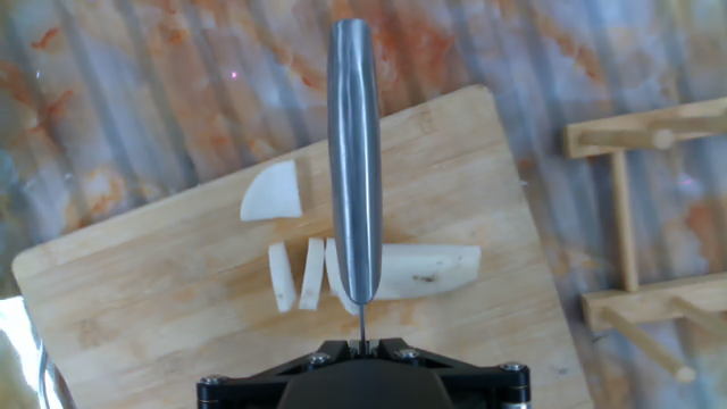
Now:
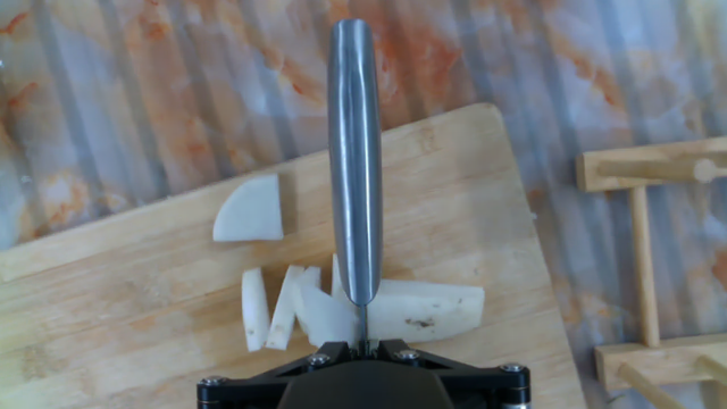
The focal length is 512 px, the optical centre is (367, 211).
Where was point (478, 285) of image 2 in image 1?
[475, 245]
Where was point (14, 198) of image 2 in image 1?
[59, 193]
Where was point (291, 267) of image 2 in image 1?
[311, 239]
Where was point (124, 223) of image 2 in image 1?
[161, 209]
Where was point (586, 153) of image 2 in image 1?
[570, 125]
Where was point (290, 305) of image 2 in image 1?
[317, 270]
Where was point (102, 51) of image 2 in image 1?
[128, 56]
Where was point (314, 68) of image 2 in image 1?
[319, 61]
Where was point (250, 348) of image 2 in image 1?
[281, 309]
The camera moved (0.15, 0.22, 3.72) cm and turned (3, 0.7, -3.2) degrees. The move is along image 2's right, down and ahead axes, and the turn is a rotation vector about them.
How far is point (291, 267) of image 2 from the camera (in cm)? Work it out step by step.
In image 1: (311, 239)
Lens distortion: small
With the camera's turn undone = (311, 239) rotated by (-3, -0.7, 3.2) degrees = (302, 263)
Shift in x = 302 - 291 = 11 px
Pixels from centre = 302 - 367 = -65 px
Depth = (focal length × move right - pixels from centre × move ahead) / shift = (512 × 0.15 - (-65) × 3.72) / 11 = (76.8 - (-241.8)) / 11 = 318.6 / 11 = 29.0 cm
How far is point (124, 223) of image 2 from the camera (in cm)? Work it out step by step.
In image 1: (161, 209)
Lens distortion: small
With the camera's turn undone = (161, 209) rotated by (-3, -0.7, 3.2) degrees = (153, 224)
Shift in x = 153 - 124 = 29 px
Pixels from centre = 153 - 367 = -214 px
Depth = (focal length × move right - pixels from centre × move ahead) / shift = (512 × 0.15 - (-214) × 3.72) / 29 = (76.8 - (-796.08)) / 29 = 872.88 / 29 = 30.1 cm
